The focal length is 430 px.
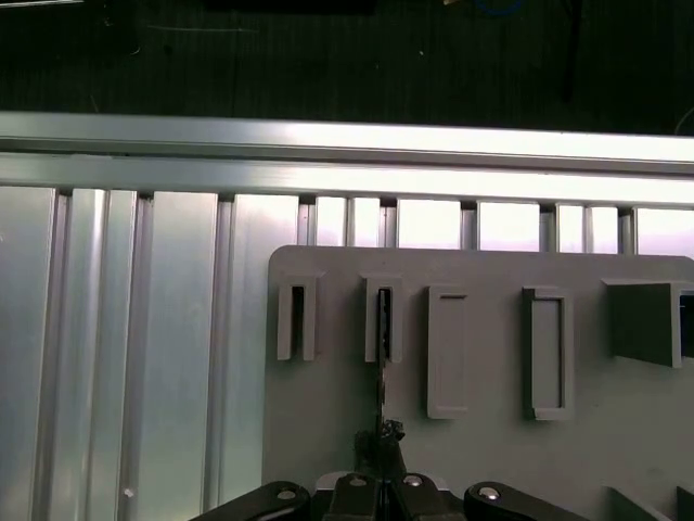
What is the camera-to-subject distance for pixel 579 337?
202mm

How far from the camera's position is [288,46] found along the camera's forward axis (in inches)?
40.90

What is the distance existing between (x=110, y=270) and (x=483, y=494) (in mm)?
187

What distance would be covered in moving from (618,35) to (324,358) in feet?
4.213

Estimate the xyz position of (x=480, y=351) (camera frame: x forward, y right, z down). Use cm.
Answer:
(20.0, 6.3, 4.0)

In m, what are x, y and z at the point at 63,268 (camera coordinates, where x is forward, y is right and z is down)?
(0.206, -0.137, 0.001)

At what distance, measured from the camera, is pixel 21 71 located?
103.2 centimetres

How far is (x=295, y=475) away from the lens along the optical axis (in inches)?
7.74

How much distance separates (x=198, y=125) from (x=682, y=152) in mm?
242

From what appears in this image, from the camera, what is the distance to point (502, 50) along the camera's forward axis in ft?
3.470

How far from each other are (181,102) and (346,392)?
1023 millimetres

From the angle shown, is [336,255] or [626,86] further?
[626,86]

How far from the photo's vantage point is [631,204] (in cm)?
21.4

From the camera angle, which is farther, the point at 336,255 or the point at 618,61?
the point at 618,61

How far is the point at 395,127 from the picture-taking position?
0.212 m

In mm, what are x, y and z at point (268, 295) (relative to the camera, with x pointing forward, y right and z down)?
(203, -36, 14)

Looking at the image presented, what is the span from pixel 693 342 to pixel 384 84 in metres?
0.976

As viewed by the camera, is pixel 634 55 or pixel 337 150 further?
pixel 634 55

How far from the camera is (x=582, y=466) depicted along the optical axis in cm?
19.8

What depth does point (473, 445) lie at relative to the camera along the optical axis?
0.198 m

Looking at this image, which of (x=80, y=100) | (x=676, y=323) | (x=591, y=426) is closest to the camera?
(x=676, y=323)

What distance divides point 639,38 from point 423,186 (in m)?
1.239

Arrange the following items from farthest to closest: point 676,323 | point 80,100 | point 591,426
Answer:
point 80,100 > point 591,426 > point 676,323
